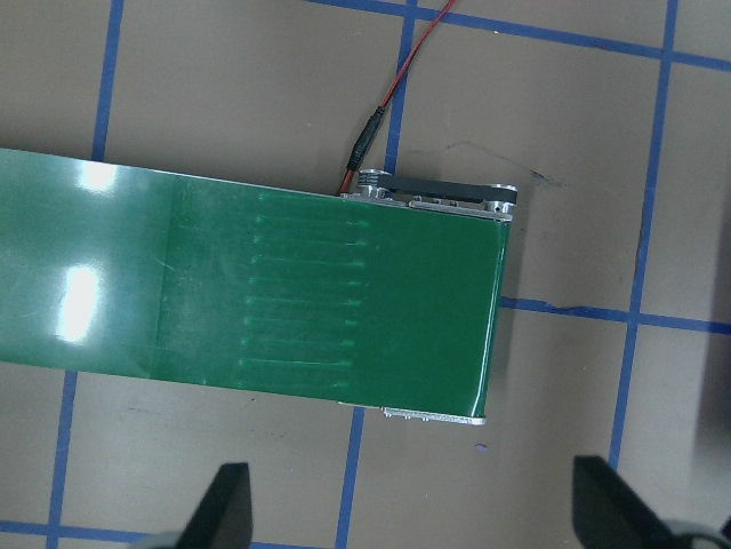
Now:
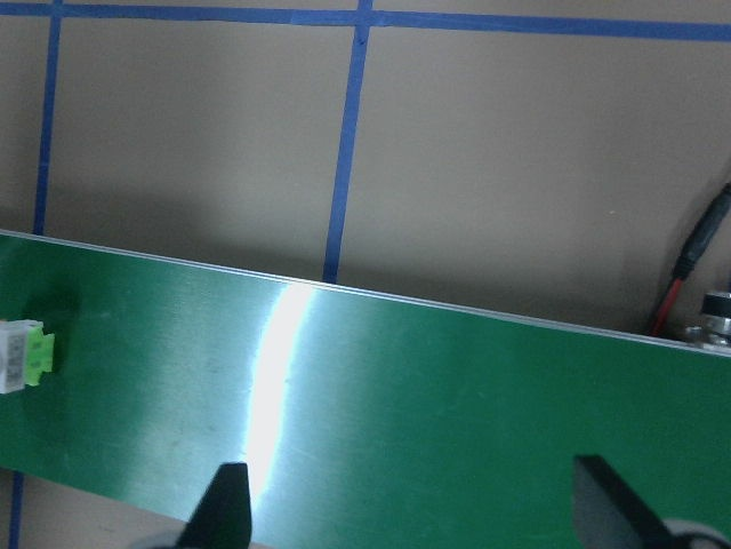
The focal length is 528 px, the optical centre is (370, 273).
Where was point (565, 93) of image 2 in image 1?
[276, 38]
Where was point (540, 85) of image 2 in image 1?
[258, 30]
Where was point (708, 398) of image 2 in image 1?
[349, 229]
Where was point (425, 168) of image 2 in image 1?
[174, 86]
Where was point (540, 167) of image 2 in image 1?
[259, 90]
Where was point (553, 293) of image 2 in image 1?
[270, 181]
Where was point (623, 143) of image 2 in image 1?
[314, 76]
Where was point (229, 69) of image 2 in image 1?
out of view
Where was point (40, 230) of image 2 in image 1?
out of view
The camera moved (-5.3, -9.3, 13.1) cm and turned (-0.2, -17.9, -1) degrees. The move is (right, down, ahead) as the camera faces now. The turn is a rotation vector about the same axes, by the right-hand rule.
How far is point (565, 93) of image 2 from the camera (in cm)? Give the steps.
Same point in image 1: (276, 38)
Lens distortion: small
With the camera's turn undone = (276, 38) rotated by (0.2, 17.9, 1) degrees = (446, 37)
Shift in x = 446 - 565 = -119 px
Pixels from centre = 446 - 370 = 76 px
Depth = (focal length × move right - pixels from centre × move ahead) / shift = (528 × (-5.3) - 76 × 13.1) / (-119) = (-2798.4 - 995.6) / (-119) = -3794 / (-119) = 31.9 cm
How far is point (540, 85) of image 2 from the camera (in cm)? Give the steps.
Same point in image 1: (258, 30)
Lens distortion: small
With the camera's turn undone = (258, 30) rotated by (0.2, 17.9, 1) degrees = (429, 31)
Shift in x = 429 - 540 = -111 px
Pixels from centre = 429 - 370 = 59 px
Depth = (focal length × move right - pixels from centre × move ahead) / shift = (528 × (-5.3) - 59 × 13.1) / (-111) = (-2798.4 - 772.9) / (-111) = -3571.3 / (-111) = 32.2 cm
